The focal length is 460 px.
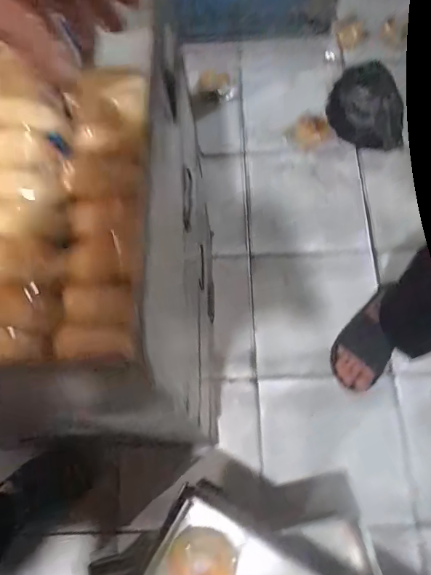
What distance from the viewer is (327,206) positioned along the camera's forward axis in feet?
3.946

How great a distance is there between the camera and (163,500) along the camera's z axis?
96.0cm

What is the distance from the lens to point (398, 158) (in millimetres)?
1146

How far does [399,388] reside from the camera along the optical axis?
1.014 metres

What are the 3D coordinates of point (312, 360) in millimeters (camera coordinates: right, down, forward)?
(220, 167, 1035)

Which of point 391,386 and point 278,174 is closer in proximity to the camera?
point 391,386

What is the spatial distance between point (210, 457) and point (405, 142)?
87.8cm

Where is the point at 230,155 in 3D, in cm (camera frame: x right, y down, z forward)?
(4.2, -36.6, 126.1)

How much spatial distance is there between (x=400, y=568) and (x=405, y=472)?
17.7 cm

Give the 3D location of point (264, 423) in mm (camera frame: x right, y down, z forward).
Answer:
(106, 296, 993)

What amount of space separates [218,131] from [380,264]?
0.562 m

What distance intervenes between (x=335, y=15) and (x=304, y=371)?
989mm

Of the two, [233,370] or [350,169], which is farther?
[350,169]

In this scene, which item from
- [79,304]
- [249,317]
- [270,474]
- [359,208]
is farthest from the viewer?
[359,208]

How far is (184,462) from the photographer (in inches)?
38.10

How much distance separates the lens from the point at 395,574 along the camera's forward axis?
875 mm

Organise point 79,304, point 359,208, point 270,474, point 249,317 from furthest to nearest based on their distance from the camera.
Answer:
point 359,208 → point 249,317 → point 270,474 → point 79,304

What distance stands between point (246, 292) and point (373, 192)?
423mm

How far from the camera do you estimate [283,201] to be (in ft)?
3.991

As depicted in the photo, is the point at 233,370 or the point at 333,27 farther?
the point at 333,27

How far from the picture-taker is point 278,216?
1215 mm

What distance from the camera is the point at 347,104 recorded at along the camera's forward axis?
1.149 metres

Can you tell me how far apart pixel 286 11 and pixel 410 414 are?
42.16 inches
